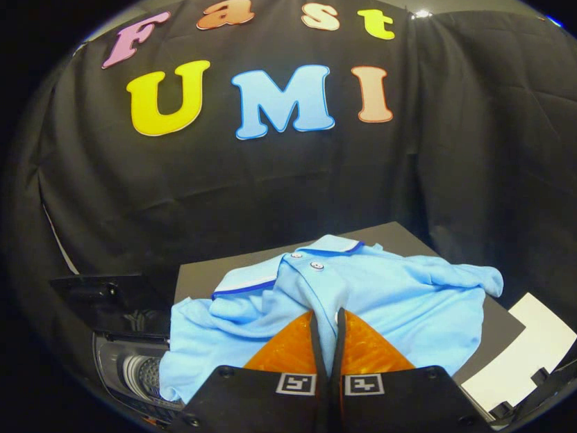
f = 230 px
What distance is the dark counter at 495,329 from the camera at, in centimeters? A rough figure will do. 14 centimeters
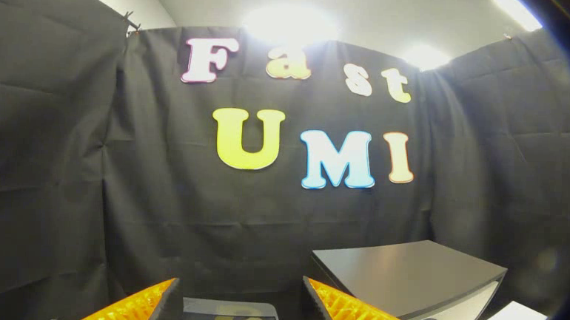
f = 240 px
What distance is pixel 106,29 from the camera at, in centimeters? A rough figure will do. 76 centimeters
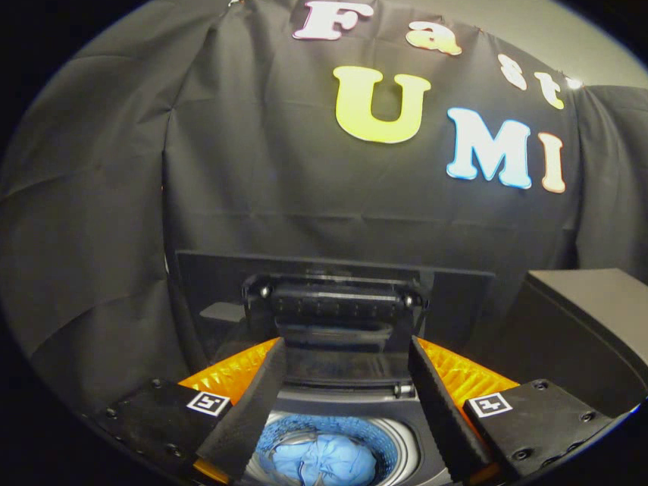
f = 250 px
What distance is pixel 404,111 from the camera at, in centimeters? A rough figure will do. 65 centimeters
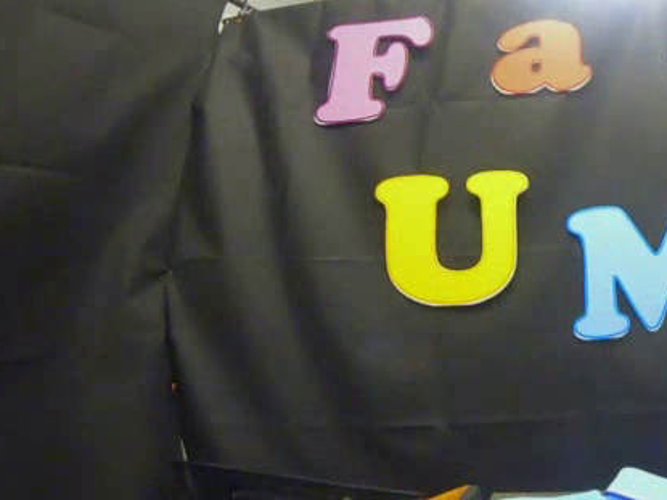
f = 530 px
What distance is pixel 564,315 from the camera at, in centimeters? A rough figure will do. 93 centimeters
